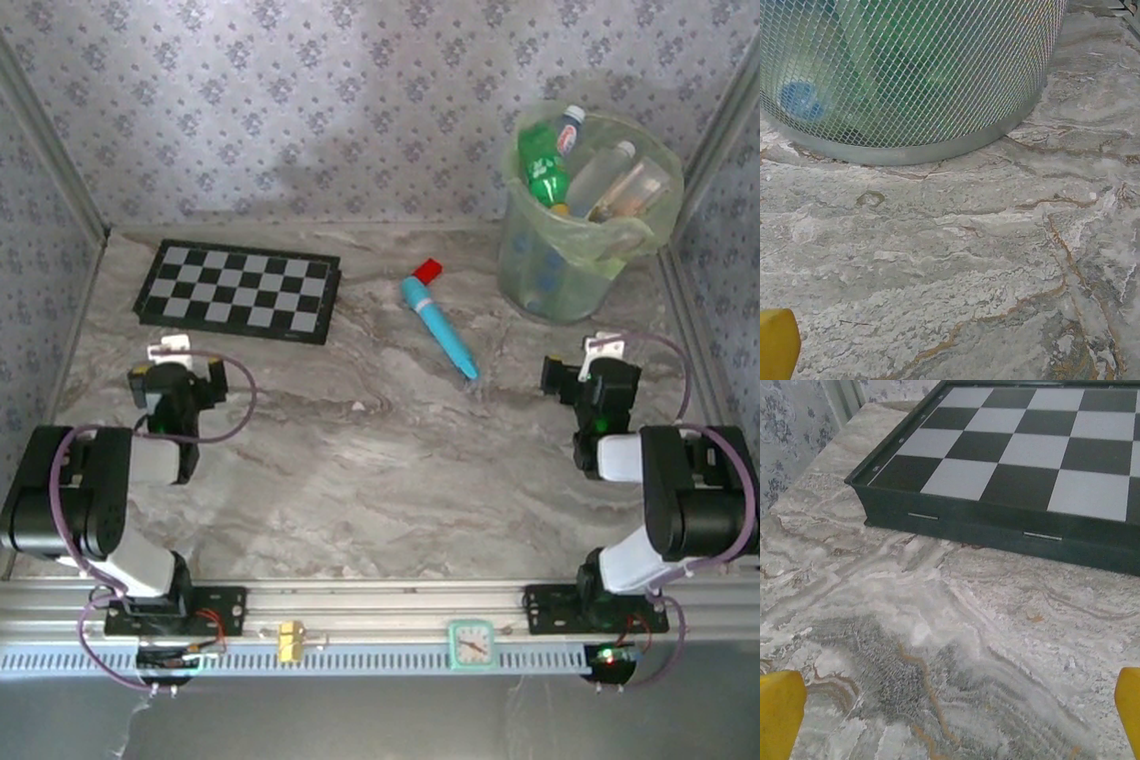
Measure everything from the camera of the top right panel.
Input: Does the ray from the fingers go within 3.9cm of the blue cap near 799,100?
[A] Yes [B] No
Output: B
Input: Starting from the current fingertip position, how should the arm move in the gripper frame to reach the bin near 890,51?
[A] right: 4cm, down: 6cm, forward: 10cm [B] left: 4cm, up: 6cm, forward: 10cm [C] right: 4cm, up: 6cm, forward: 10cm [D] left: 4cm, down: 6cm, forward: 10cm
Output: B
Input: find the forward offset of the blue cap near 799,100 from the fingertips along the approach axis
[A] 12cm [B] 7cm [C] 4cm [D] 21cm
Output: A
